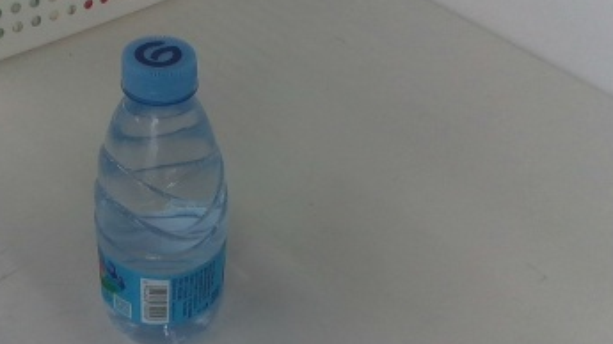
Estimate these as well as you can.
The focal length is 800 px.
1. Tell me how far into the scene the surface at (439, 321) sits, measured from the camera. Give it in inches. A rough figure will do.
18
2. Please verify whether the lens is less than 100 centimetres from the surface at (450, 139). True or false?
true
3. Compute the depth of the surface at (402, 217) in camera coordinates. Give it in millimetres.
512
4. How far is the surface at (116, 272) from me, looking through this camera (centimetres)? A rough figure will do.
37
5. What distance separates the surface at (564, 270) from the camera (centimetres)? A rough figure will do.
49
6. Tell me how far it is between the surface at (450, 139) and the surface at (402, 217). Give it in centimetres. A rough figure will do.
9
